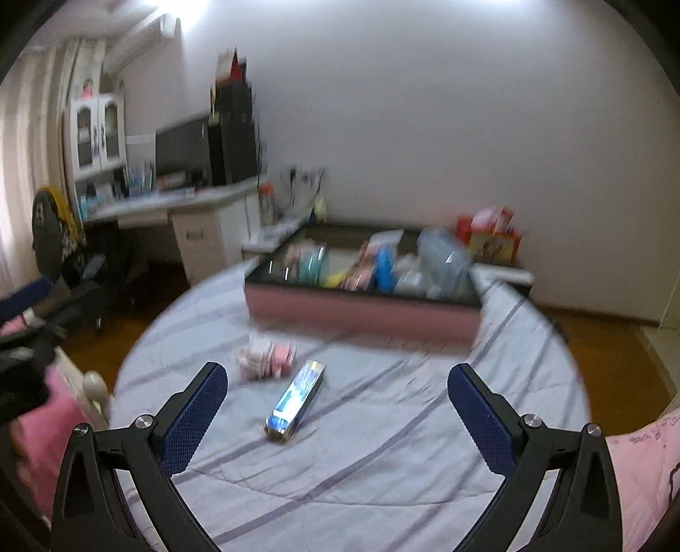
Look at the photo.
Operator: From the camera's point of view, which is nearer: the surface at (207, 248) or the surface at (337, 163)? Tell me briefly.
Robot: The surface at (207, 248), by the look of it.
Operator: Which one is less deep in the scene, the surface at (246, 205) or the surface at (283, 496)? Tell me briefly.
Robot: The surface at (283, 496), by the look of it.
Operator: Is distance camera to the surface at (357, 82) smaller than 2 m?
Robot: yes
